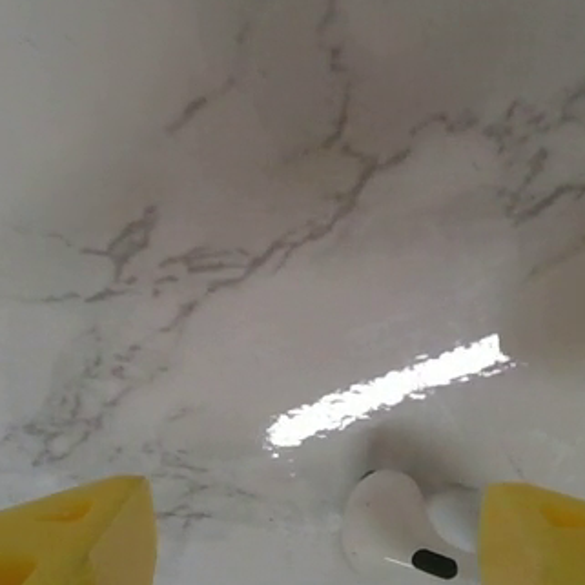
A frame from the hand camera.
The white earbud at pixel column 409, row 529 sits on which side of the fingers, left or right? right
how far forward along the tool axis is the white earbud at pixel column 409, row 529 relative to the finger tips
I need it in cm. ~1.4 centimeters
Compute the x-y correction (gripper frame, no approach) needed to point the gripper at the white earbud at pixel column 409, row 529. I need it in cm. right by 1.4 centimeters, down by 2.2 centimeters
